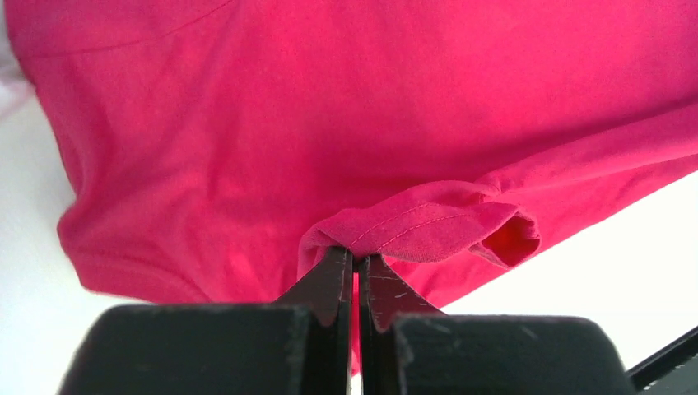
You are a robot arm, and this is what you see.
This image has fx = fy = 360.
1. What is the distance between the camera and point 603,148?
Around 27 cm
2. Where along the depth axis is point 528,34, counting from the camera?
Around 25 cm
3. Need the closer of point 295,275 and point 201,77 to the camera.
Point 201,77
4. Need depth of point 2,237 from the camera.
Around 20 cm
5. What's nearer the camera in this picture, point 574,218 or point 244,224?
Point 244,224
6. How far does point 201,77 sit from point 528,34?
Around 22 cm
